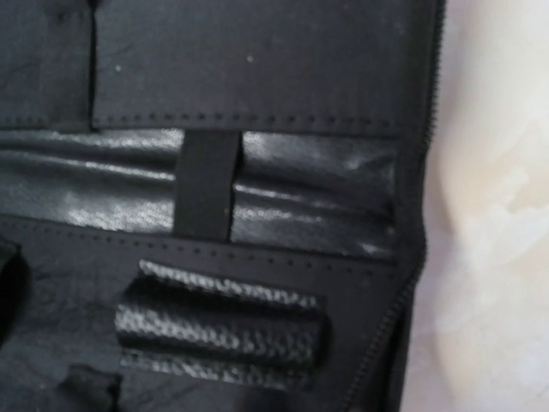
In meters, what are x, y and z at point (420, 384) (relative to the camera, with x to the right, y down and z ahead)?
(0.042, 0.049, 0.112)

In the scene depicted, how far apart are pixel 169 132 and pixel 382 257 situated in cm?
7.1

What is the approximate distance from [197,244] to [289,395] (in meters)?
0.050

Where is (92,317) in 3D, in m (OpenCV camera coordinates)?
(-0.058, 0.036, 0.133)

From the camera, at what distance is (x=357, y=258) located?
0.116 metres

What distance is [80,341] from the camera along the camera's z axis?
0.134 meters

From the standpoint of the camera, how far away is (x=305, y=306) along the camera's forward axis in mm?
118

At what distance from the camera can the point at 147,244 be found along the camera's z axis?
0.131m

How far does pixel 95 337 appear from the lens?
0.132 metres

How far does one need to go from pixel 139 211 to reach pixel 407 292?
82mm

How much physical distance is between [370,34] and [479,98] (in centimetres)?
3.5

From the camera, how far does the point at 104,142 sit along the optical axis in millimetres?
135

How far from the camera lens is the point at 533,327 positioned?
105 millimetres

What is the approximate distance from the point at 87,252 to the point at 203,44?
76mm

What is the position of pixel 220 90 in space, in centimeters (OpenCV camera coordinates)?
(-1.4, -3.3, 12.0)

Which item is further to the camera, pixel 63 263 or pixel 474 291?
pixel 63 263

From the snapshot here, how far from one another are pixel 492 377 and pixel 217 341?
0.077 metres

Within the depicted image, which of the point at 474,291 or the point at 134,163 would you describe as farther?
the point at 134,163

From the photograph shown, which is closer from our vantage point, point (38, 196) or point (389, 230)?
point (389, 230)

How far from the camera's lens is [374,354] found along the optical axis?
0.371ft

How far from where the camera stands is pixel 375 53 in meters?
0.110
